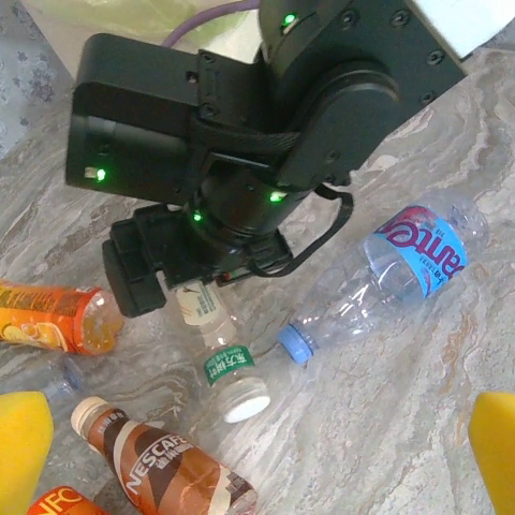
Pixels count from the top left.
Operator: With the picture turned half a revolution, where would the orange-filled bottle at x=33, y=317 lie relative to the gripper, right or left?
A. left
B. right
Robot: B. right
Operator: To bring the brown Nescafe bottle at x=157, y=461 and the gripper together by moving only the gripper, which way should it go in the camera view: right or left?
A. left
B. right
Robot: A. left
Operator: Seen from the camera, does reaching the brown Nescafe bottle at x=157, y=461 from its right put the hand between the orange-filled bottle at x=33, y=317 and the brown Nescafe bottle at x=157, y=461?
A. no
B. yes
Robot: A. no
